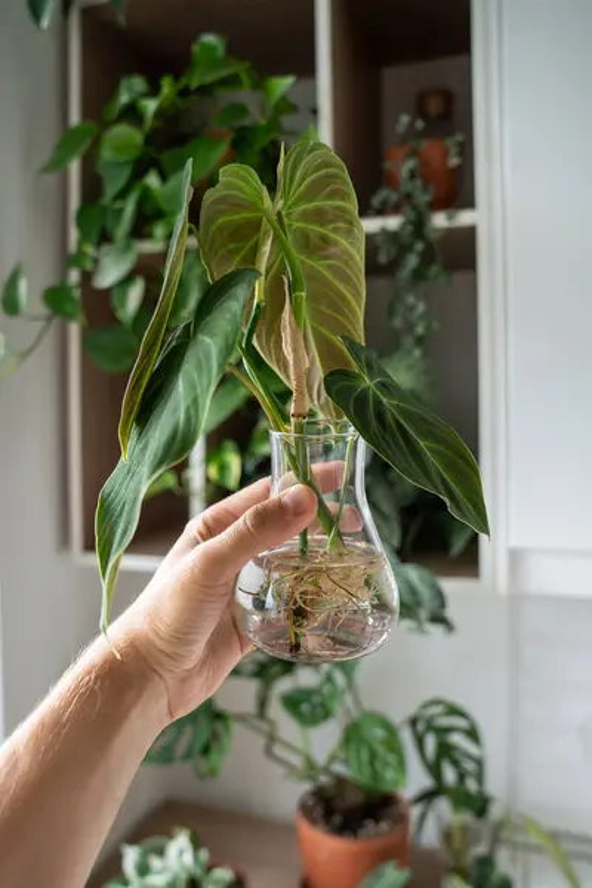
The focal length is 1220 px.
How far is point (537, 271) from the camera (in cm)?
108.0
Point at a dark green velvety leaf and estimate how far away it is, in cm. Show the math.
Pixel: (167, 418)
Edge pixels: (102, 625), (244, 270)
Apparent span = √((244 − 102)² + (625 − 270)²) = 382 px
True span ≈ 19.5 cm
Distance = focal length × true span / apparent span = 1220 × 19.5 / 382 = 62.3 cm
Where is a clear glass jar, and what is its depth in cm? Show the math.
Pixel: (323, 560)
Edge pixels: (317, 660), (329, 421)
Apparent span = √((329 − 317)² + (660 − 421)²) = 239 px
True span ≈ 14.3 cm
Distance = focal length × true span / apparent span = 1220 × 14.3 / 239 = 73.0 cm
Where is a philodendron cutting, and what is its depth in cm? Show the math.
Pixel: (327, 421)
Edge pixels: (247, 167), (327, 656)
Apparent span = √((327 − 247)² + (656 − 167)²) = 496 px
True span ≈ 29.1 cm
Distance = focal length × true span / apparent span = 1220 × 29.1 / 496 = 71.6 cm
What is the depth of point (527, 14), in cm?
107.3
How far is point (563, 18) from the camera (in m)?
1.062
